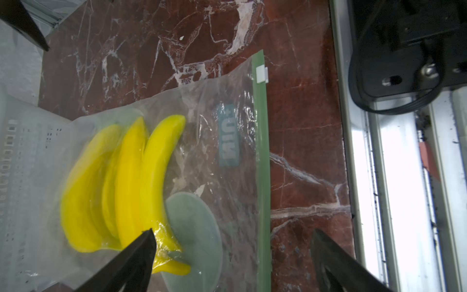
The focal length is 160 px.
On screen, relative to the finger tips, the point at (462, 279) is lower.
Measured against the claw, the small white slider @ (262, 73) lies right.
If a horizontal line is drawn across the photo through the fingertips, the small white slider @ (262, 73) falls above it.
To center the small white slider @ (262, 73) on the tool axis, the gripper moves 2.7 cm to the right and 7.5 cm up.
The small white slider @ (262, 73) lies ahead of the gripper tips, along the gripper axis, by 10.2 cm.
